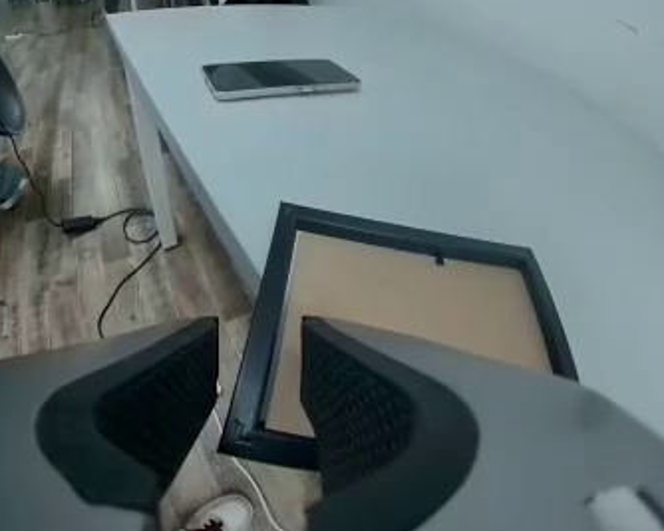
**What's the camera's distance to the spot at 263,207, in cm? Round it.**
18 cm

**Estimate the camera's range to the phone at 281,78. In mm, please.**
272 mm

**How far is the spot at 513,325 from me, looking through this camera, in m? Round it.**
0.16 m

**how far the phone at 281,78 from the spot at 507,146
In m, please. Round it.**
0.26 m

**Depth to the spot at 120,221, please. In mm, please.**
1026 mm

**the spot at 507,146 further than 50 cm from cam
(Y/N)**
N

